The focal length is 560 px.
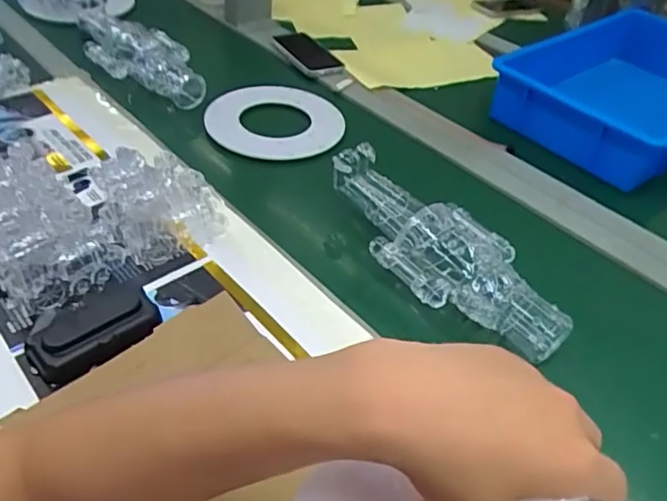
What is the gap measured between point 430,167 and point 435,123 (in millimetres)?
133

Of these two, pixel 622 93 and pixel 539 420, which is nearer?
pixel 539 420

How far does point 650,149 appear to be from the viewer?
0.719 meters

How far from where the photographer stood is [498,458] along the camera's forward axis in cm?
24.4

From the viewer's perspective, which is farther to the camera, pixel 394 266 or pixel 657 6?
pixel 657 6

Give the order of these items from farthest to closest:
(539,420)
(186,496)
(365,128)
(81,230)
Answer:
1. (365,128)
2. (81,230)
3. (186,496)
4. (539,420)

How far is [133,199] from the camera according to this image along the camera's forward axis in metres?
0.505

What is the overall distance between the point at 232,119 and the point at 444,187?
0.315 m

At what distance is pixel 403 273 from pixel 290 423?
0.316 metres

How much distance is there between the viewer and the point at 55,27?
0.934 meters

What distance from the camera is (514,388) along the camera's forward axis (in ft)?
0.846

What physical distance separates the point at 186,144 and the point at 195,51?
43.7 centimetres

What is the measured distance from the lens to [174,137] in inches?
31.71

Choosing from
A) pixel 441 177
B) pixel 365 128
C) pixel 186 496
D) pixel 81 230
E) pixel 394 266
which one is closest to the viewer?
pixel 186 496

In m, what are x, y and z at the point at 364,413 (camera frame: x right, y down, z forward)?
(0.013, 0.071, 0.241)

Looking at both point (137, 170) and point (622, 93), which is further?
point (622, 93)

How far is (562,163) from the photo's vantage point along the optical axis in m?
0.807

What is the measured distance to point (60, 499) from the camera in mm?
307

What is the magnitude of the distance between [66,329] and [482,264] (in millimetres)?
378

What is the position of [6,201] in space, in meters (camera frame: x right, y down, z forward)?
(-0.279, -0.041, 0.476)

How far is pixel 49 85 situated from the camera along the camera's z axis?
786 millimetres

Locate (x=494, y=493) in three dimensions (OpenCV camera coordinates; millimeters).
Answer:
(71, 108, 247)

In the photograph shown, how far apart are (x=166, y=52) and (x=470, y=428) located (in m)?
0.782
